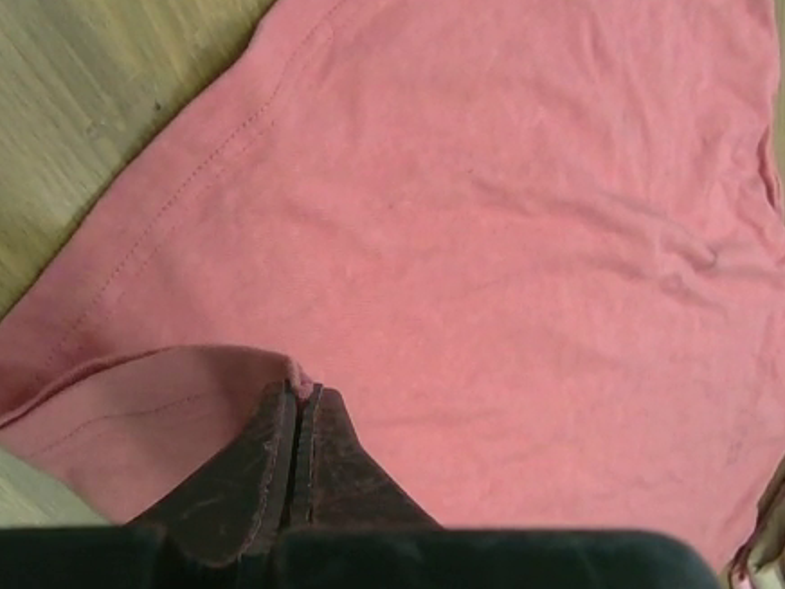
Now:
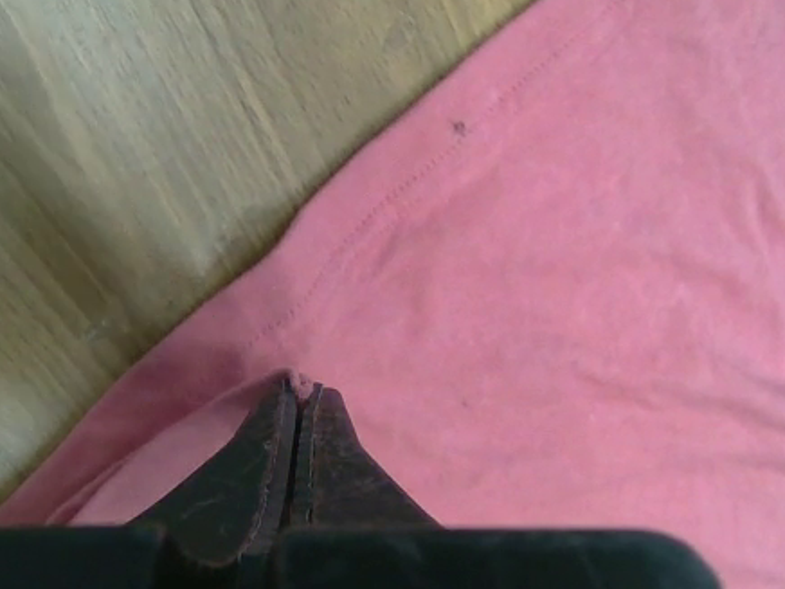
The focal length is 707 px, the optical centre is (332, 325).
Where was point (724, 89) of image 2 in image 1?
out of view
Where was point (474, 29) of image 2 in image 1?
out of view
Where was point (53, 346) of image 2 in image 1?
[61, 143]
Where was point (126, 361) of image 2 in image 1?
[122, 159]
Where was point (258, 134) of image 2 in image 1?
out of view
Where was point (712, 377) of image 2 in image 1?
[566, 188]
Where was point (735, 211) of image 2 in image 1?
[576, 45]
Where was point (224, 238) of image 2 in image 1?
[197, 47]
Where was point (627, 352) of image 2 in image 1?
[506, 164]
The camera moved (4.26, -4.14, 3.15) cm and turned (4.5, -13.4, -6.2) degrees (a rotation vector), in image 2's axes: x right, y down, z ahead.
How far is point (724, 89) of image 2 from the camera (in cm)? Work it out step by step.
In image 1: out of view, so can't triangulate
Estimated depth ≈ 22.1 cm
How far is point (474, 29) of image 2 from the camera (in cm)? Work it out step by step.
In image 1: out of view, so can't triangulate
Estimated depth ≈ 18.1 cm
